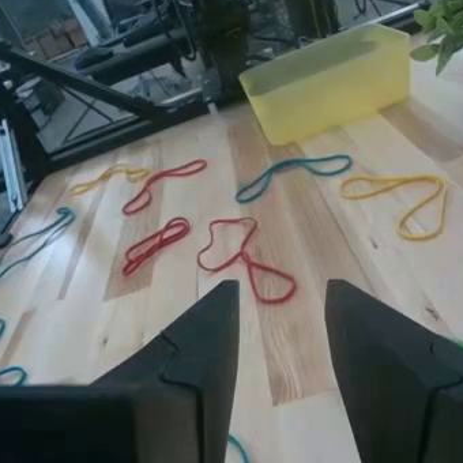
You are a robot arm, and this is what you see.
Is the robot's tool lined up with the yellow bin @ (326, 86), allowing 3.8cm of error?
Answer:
no
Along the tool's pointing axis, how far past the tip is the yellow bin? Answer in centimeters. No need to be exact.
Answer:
About 40cm.
